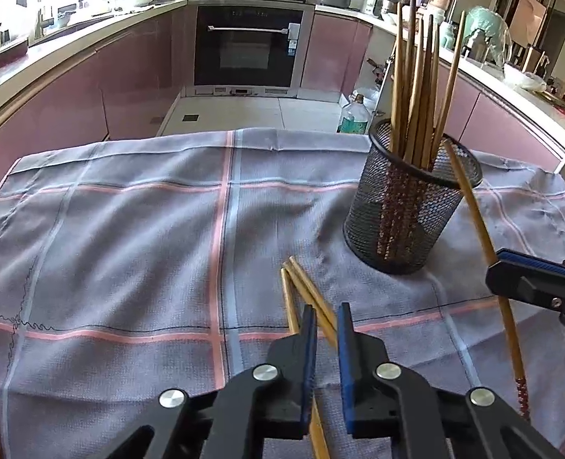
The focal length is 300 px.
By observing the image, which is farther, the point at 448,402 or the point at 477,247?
the point at 477,247

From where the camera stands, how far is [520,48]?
2353 mm

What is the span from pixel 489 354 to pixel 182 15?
7.801 feet

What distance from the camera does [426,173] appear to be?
0.166 m

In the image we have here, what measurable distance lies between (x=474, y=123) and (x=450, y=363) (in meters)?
0.994

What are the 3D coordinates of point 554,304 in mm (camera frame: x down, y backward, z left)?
(34, -92, -121)

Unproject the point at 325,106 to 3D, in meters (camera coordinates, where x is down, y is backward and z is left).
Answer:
(-0.983, -2.270, -0.321)

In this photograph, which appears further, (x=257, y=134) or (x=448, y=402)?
(x=257, y=134)

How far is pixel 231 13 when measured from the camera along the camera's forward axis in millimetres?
1758

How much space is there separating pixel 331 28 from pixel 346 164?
2.127m

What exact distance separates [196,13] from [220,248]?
2.235m

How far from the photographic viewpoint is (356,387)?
2.87 inches

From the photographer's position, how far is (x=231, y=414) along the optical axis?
64 mm

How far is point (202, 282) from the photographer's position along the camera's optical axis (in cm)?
20.6

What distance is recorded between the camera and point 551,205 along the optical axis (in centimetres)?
34.6

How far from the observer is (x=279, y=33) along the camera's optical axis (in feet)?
6.272

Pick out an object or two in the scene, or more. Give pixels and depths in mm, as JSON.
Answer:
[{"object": "dark oven", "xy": [249, 45], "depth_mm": 1964}]

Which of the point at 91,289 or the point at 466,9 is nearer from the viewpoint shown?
the point at 91,289
